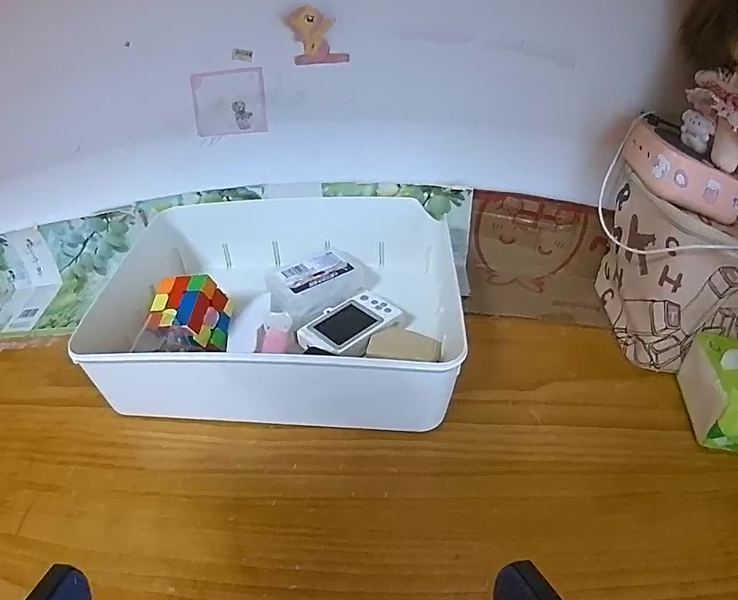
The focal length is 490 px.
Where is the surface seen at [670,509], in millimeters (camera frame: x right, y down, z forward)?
(255, 148, 317)

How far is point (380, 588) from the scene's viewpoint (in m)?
0.275

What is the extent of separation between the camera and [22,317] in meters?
0.525

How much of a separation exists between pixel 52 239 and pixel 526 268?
1.922 ft

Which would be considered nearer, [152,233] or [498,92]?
[498,92]

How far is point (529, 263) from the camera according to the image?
0.548 m

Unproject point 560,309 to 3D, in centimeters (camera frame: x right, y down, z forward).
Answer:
(20.8, 0.1, 50.2)

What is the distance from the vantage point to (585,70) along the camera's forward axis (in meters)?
0.409

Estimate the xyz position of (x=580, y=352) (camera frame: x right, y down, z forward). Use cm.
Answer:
(21.3, 4.2, 45.6)

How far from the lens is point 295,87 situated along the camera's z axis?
441 millimetres

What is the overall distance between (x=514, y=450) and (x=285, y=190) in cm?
34.1

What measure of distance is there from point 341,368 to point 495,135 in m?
0.295

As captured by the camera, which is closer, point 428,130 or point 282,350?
point 282,350

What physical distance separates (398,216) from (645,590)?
0.416m

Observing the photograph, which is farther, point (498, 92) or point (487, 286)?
point (487, 286)

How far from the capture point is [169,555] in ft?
0.941

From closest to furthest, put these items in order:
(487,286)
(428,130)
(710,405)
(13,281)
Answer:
(710,405), (428,130), (487,286), (13,281)

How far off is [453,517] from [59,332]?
480 millimetres

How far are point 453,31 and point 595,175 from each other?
20.6 centimetres

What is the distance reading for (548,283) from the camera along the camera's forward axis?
539 millimetres

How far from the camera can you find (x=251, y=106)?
452mm

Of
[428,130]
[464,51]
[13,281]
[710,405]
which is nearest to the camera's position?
[710,405]

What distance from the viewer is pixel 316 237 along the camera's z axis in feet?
1.758
